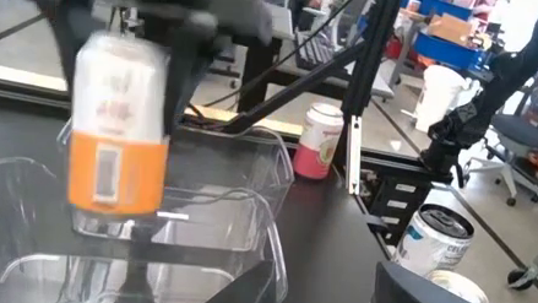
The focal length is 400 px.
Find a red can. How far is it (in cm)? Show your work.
Location: (322, 129)
Opposite edges: (308, 176), (329, 105)
Apparent size = √((329 − 308)² + (176 − 105)²) = 74 px
Real size ≈ 13.7 cm
Depth = focal length × real size ÷ apparent size = 400 × 13.7 ÷ 74 = 74.1 cm
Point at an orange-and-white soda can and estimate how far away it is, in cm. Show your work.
Location: (118, 151)
Opposite edges: (115, 213), (124, 37)
Apparent size = √((124 − 115)² + (213 − 37)²) = 176 px
Real size ≈ 12.1 cm
Depth = focal length × real size ÷ apparent size = 400 × 12.1 ÷ 176 = 27.5 cm
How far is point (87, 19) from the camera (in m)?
0.27
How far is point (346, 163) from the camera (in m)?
0.79
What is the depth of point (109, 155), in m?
0.27
